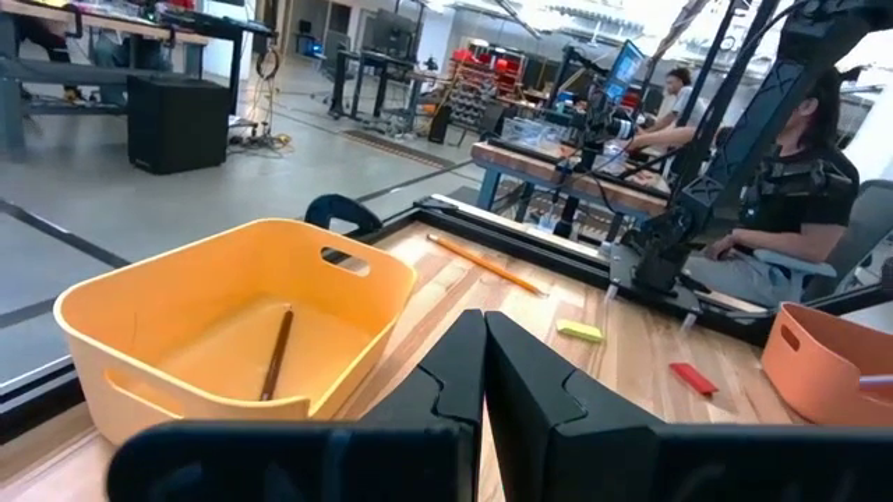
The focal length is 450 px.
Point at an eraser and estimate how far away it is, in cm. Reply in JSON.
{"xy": [684, 368], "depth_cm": 47.8}
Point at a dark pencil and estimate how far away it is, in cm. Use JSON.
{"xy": [274, 375], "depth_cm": 31.9}
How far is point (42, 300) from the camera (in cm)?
158.0
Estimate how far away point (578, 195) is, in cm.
159.9
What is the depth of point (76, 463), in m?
0.229
